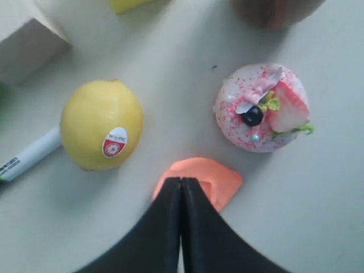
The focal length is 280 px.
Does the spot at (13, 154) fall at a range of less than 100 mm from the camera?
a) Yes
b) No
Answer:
b
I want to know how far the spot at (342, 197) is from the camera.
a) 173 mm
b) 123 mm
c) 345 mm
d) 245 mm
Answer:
d
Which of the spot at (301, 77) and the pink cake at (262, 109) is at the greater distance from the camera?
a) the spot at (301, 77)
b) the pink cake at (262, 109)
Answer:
a
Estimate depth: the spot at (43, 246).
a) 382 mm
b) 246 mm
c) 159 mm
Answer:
b
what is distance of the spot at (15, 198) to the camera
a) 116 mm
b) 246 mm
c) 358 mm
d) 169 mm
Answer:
b
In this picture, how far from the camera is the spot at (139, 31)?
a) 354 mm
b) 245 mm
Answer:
b
